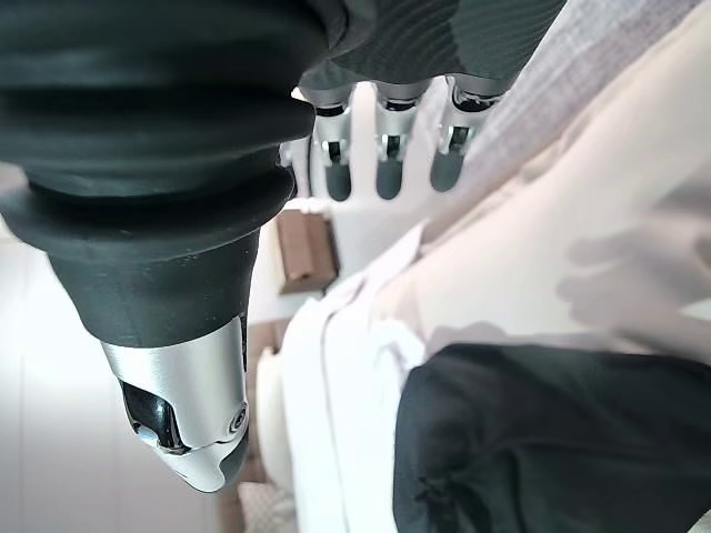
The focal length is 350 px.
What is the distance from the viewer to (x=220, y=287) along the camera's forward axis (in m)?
0.074

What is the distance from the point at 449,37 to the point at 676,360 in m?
0.210

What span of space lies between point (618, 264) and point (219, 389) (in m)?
0.240

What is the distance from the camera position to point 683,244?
190 mm

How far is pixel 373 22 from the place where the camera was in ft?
0.220

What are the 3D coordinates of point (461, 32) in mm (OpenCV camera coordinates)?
(25, -52, 72)

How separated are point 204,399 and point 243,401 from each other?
0.019 m

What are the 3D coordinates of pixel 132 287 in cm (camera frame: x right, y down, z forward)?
(-4.0, 0.1, 6.7)

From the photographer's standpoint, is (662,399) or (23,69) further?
(662,399)

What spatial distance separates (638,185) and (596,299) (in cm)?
7.3

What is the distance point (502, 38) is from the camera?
75 millimetres

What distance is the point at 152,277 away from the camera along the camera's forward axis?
0.066 meters

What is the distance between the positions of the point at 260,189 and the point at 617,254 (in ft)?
0.783

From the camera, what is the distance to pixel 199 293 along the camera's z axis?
72mm

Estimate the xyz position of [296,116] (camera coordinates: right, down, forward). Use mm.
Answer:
(-8, -30, 62)

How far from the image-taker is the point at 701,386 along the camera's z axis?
0.172 m

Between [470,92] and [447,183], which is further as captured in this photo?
[447,183]

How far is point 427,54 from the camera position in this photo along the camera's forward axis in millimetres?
78

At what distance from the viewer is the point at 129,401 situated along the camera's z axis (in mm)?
93

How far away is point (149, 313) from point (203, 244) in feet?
0.074

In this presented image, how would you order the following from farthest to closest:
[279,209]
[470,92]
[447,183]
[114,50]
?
[447,183]
[470,92]
[279,209]
[114,50]

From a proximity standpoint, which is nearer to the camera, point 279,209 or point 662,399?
point 279,209

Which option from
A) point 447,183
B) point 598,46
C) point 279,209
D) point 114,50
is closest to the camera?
point 114,50
